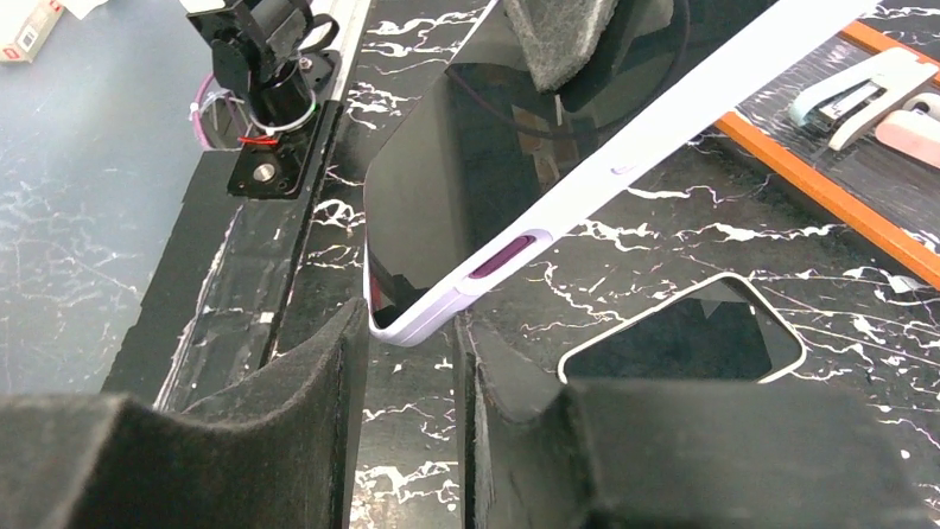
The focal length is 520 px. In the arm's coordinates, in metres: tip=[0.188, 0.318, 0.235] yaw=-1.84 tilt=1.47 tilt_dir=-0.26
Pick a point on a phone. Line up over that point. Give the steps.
Phone: at (497, 166)
Going straight down, the gripper lands at: (410, 310)
Error right in the picture ~ 0.026 m
Error up in the picture ~ 0.011 m
Picture right, in the arm's axes = (cos(yaw), sin(yaw)) = (cos(-1.84), sin(-1.84)) = (-0.266, -0.964)
Picture up, in the arm's axes = (-sin(yaw), cos(yaw)) = (0.964, -0.266)
Move = error right * picture right + error up * picture up = 0.026 * (-0.266, -0.964) + 0.011 * (0.964, -0.266) = (0.004, -0.028) m
Target = tip + move = (0.188, 0.318) + (0.004, -0.028) = (0.192, 0.290) m
Length of the move = sqrt(0.004**2 + (-0.028)**2) = 0.028 m
Lined up before the move (within 0.02 m)? 0.028 >= 0.02, so no
